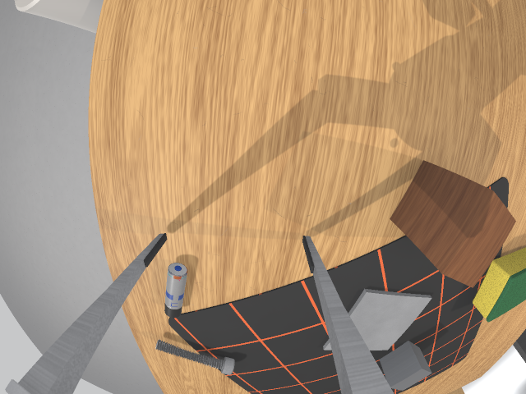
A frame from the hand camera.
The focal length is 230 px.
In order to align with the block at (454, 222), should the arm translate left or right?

Right.

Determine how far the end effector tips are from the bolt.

It measures 14.6 centimetres.

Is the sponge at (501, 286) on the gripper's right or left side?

From what I can see, right.

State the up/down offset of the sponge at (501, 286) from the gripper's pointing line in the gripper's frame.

That's 5.6 centimetres down, gripper frame.

